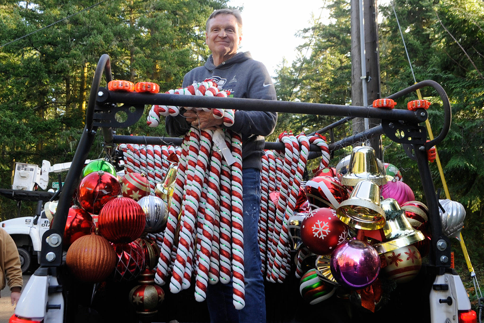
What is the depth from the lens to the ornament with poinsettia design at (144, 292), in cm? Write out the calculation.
Edge pixels: (153, 271), (132, 305)
Actual size across the line of sight ≈ 22.6 cm
Apparent size = √((153 − 132)² + (305 − 271)²) = 40 px
Focal length ≈ 430 px
Distance from the camera = focal length × actual size ÷ apparent size = 430 × 22.6 ÷ 40 = 242.9 cm
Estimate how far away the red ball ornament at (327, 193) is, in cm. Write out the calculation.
Edge pixels: (305, 192), (348, 192)
Actual size across the line of sight ≈ 26.0 cm
Apparent size = 348 − 305 = 43 px
Distance from the camera = focal length × actual size ÷ apparent size = 430 × 26.0 ÷ 43 = 260.0 cm
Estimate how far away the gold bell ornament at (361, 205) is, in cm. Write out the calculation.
Edge pixels: (363, 180), (363, 230)
Actual size across the line of sight ≈ 24.4 cm
Apparent size = 230 − 180 = 50 px
Distance from the camera = focal length × actual size ÷ apparent size = 430 × 24.4 ÷ 50 = 209.8 cm
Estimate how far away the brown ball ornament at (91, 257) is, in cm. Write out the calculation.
Edge pixels: (66, 257), (116, 257)
Actual size across the line of sight ≈ 24.4 cm
Apparent size = 116 − 66 = 50 px
Distance from the camera = focal length × actual size ÷ apparent size = 430 × 24.4 ÷ 50 = 209.8 cm
